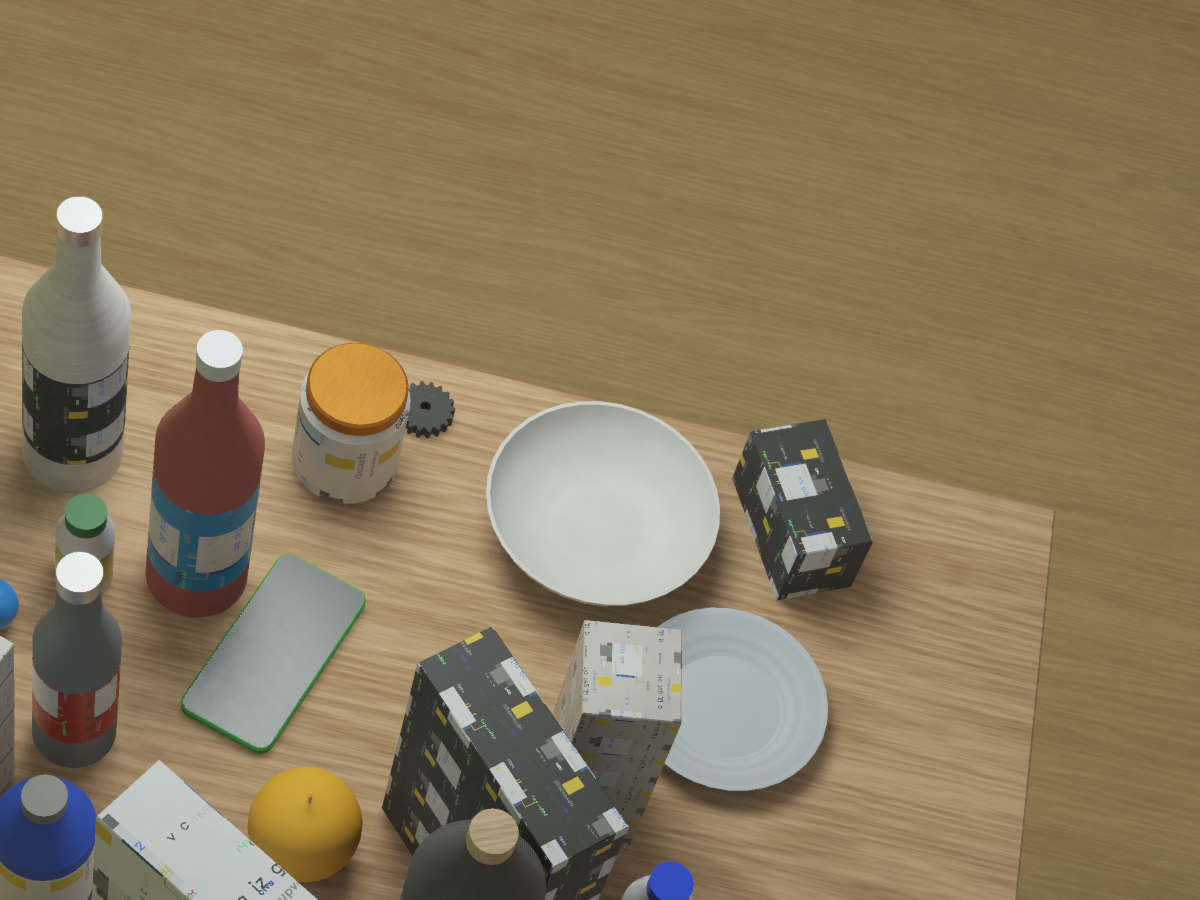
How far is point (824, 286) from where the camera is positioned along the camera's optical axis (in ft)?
10.740

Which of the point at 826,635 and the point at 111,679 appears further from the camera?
the point at 826,635

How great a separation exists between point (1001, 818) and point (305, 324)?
122.7 centimetres

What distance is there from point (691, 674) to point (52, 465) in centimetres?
50.4

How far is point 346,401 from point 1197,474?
55.08 inches

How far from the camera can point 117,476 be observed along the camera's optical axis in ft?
7.152

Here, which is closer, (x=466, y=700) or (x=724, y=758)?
(x=466, y=700)

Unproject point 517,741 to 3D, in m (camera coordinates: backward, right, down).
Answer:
(-1.865, -0.054, 0.190)

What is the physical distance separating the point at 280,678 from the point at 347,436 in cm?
18.5

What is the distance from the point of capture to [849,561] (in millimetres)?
2197

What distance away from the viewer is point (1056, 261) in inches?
131.92

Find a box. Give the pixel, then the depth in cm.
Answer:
[501, 763], 185.4 cm

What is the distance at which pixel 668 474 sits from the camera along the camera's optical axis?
224.2 centimetres

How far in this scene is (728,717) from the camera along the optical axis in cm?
215.4

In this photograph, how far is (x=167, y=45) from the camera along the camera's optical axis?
3298 millimetres

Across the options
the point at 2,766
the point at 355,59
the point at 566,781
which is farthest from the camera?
the point at 355,59

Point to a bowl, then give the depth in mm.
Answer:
(602, 503), 2236 mm

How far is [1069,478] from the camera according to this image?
318.8 cm

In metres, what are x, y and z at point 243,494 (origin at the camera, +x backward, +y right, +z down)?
(-2.000, -0.249, 0.031)
